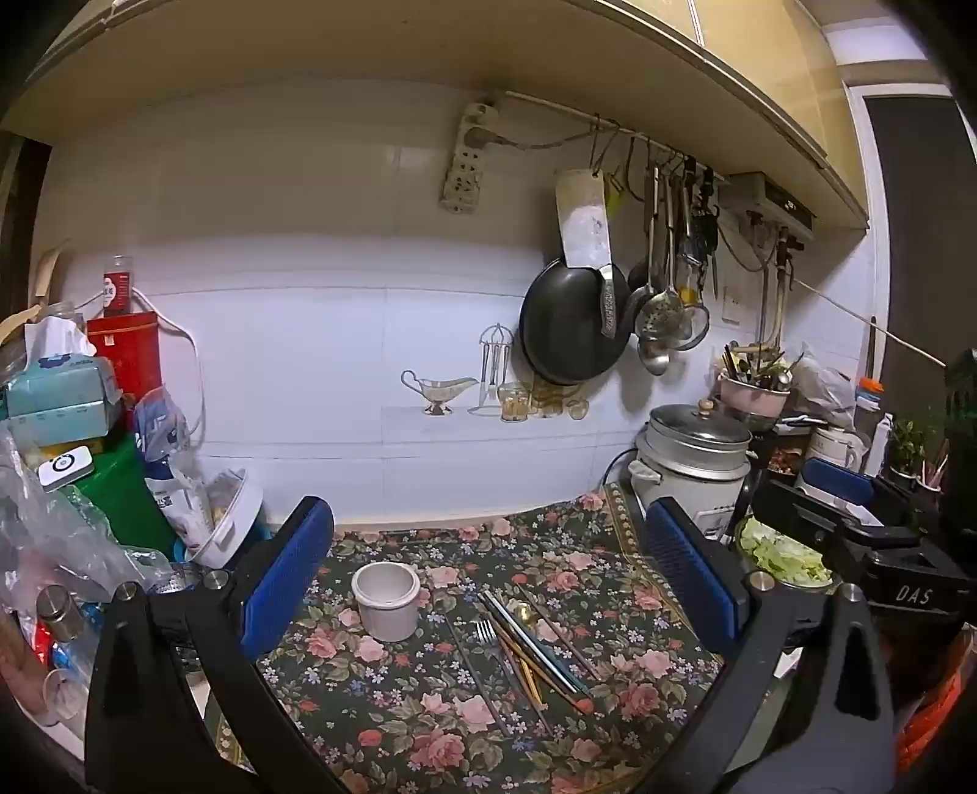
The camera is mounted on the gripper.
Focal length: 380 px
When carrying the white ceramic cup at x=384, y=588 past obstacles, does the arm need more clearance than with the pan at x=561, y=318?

no

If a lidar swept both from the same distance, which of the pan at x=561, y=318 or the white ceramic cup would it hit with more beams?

the pan

